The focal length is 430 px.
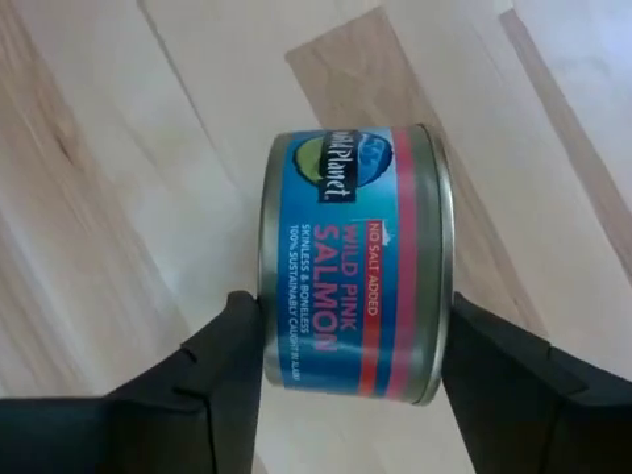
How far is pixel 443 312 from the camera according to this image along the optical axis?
0.303 feet

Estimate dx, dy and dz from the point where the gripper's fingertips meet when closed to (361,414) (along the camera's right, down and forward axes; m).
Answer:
(0.011, 0.054, 0.069)

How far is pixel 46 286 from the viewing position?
0.549 ft

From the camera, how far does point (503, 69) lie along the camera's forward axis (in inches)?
7.21

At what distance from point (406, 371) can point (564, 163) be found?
0.14 m

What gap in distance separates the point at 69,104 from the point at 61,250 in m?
0.06

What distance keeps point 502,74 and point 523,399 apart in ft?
0.52

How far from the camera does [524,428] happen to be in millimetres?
66

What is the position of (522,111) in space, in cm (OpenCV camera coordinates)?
(8.8, -5.4, 18.4)

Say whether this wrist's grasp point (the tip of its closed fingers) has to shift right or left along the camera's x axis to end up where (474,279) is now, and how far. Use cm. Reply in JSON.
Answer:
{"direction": "right", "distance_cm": 5.9}

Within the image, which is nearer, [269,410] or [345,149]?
[345,149]

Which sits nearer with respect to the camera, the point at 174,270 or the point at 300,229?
the point at 300,229

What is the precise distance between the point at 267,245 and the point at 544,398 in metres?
0.06

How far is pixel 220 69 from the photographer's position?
0.568 feet

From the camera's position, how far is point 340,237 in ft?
0.30

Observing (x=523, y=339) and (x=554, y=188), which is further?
(x=554, y=188)

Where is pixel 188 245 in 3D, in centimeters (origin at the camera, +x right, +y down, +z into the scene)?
(-5.2, 0.4, 17.2)

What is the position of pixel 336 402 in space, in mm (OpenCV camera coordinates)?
(8, 69, 178)

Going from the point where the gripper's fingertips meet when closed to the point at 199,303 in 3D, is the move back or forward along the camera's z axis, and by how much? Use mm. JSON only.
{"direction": "forward", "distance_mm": 63}

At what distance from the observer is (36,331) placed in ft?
0.55

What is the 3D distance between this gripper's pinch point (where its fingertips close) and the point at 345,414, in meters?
0.09

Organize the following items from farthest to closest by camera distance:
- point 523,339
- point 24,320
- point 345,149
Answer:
1. point 24,320
2. point 345,149
3. point 523,339

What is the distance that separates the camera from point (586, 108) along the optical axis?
7.33 inches

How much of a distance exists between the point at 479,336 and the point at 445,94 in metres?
0.13

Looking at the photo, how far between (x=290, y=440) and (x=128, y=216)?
0.372ft

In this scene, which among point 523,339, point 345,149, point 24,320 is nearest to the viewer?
point 523,339

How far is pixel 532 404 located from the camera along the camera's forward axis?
0.06 metres
